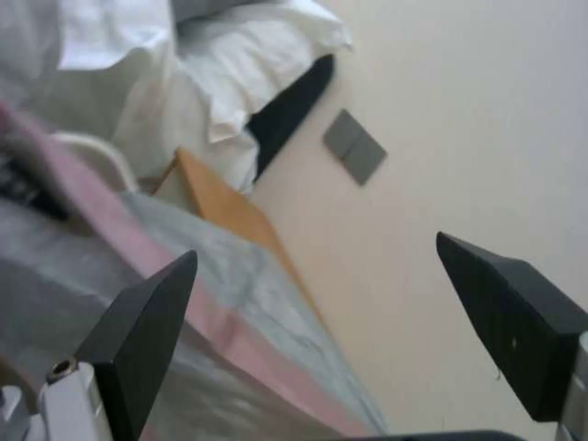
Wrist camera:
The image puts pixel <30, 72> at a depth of 43.9 centimeters.
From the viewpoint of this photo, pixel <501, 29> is 67.5 centimeters away.
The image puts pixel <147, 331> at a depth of 8.8 centimeters.
